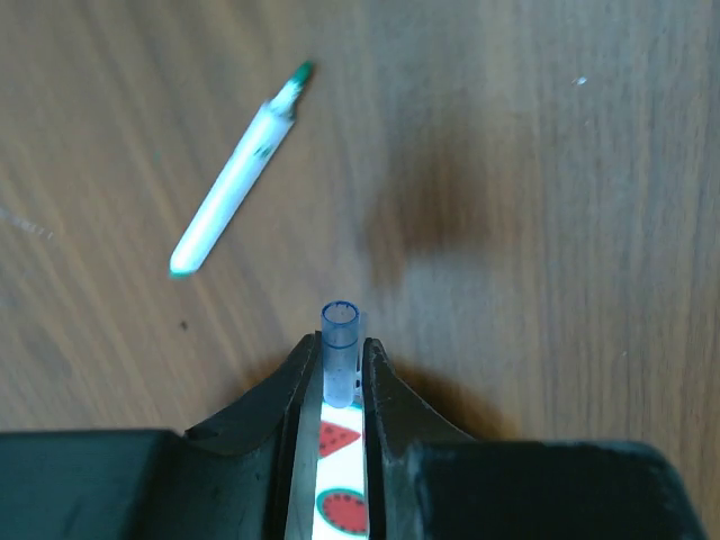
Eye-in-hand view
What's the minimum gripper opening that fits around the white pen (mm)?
12
